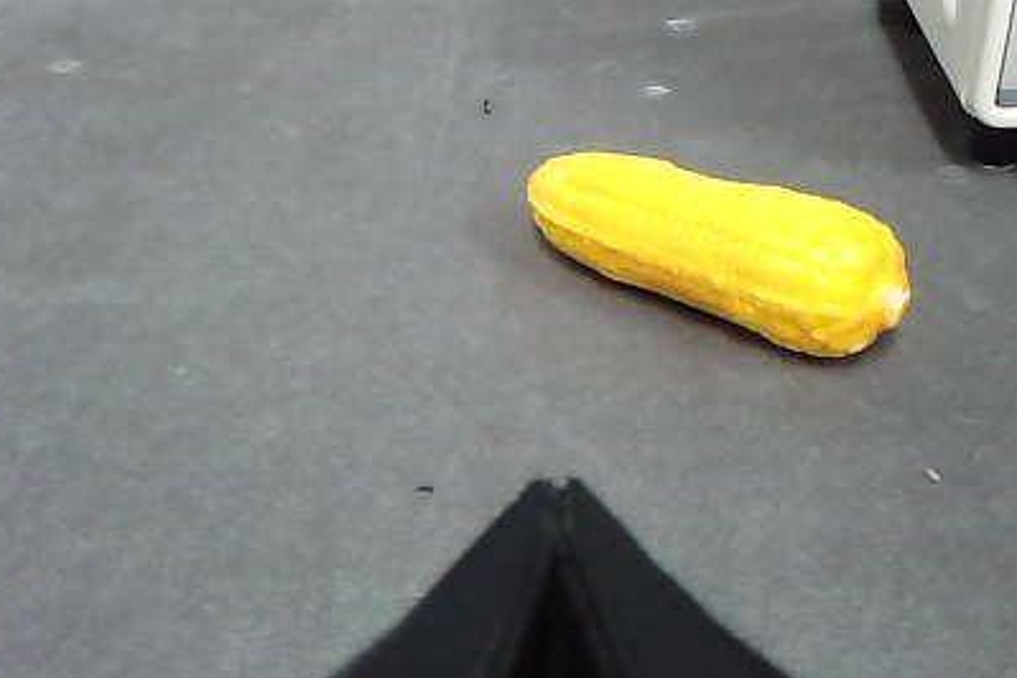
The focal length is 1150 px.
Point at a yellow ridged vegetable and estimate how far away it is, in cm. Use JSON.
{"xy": [714, 248], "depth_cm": 34.5}
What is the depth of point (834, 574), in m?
0.28
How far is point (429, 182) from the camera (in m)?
0.46
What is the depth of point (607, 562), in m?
0.11
